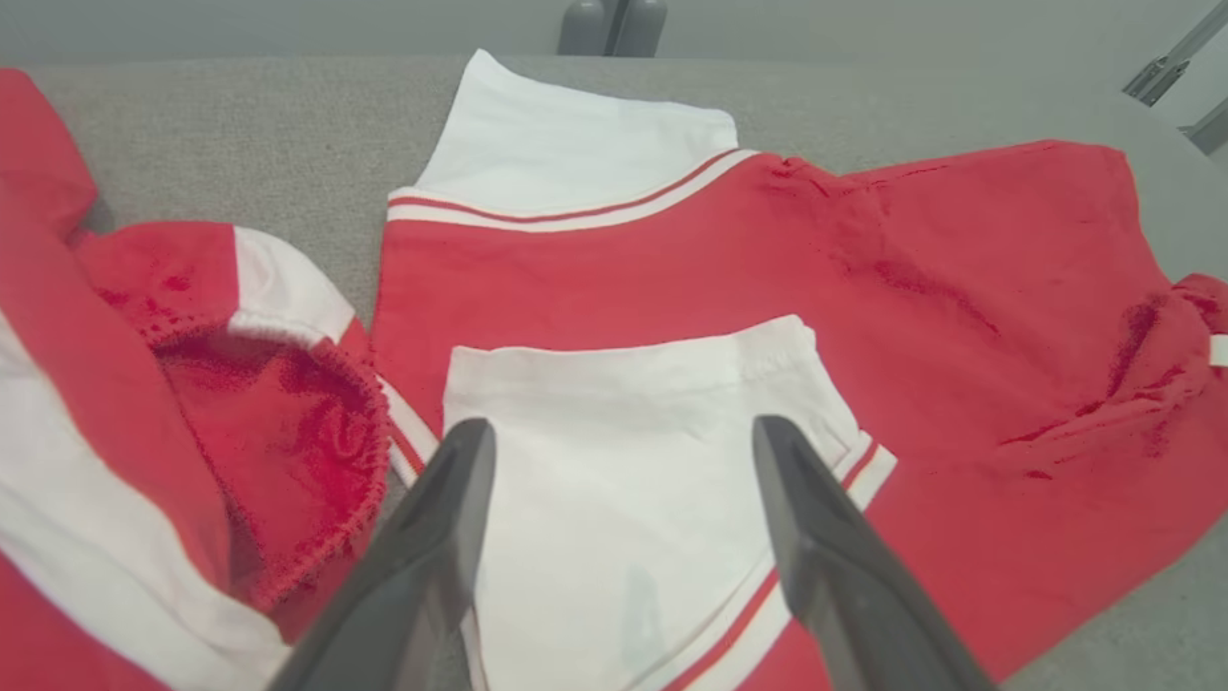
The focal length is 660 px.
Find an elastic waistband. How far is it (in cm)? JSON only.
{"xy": [748, 355], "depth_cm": 22.1}
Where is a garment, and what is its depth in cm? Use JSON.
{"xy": [594, 231], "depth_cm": 25.9}
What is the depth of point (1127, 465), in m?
0.264
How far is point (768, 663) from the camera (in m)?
0.178
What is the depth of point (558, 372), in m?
0.196
